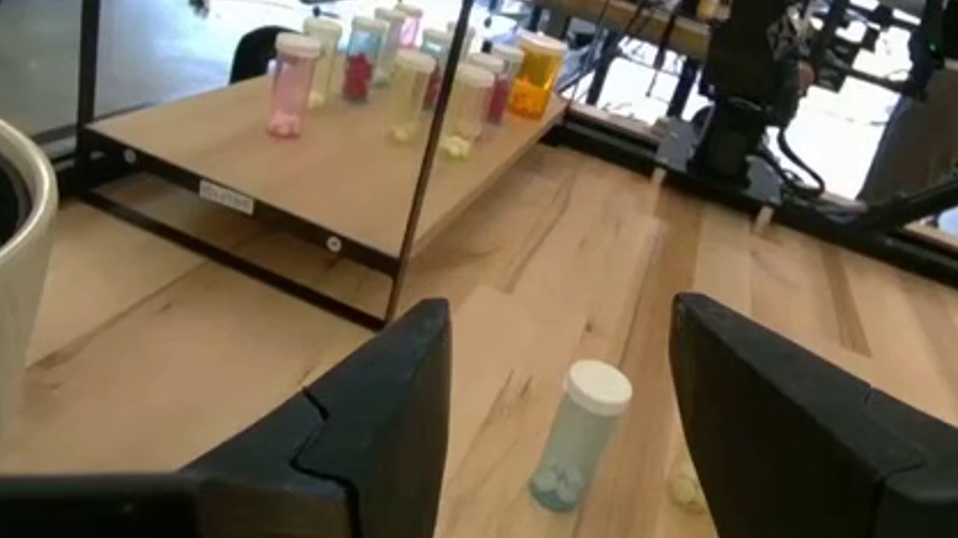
breadth of the bluish bottle (centimetres) = 2
